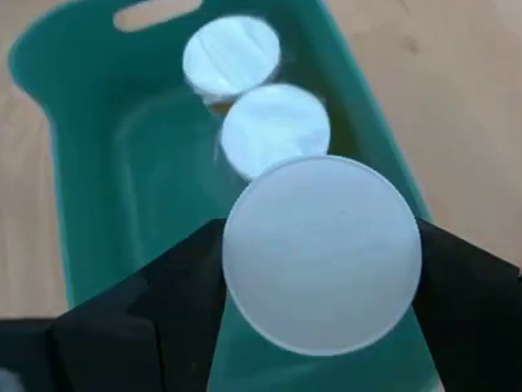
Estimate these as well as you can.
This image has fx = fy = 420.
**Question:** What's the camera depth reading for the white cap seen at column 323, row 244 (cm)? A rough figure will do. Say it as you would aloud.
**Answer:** Nine centimetres.

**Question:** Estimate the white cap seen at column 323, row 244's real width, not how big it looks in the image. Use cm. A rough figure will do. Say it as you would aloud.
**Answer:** Four centimetres.

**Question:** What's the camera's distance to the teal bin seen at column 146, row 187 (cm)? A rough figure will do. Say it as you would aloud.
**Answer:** Twenty-four centimetres.

